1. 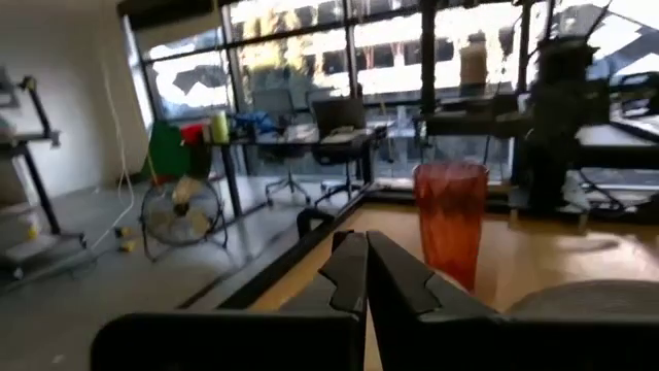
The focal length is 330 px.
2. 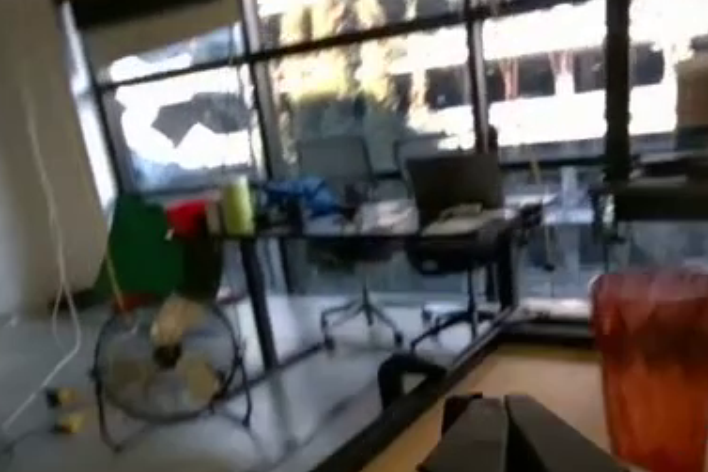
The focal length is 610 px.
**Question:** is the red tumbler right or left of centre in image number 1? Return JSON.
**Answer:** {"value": "right"}

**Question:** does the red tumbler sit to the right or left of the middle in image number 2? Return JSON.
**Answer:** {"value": "right"}

